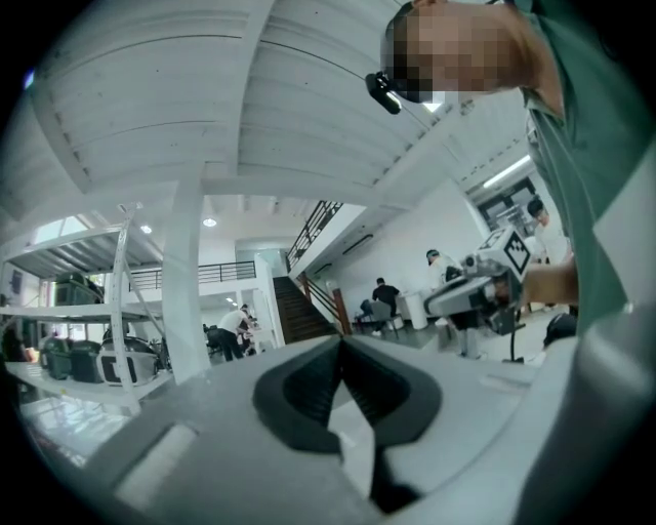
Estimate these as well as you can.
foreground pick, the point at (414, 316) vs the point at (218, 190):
The point at (218, 190)
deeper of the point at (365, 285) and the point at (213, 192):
The point at (365, 285)
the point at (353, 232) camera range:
397cm
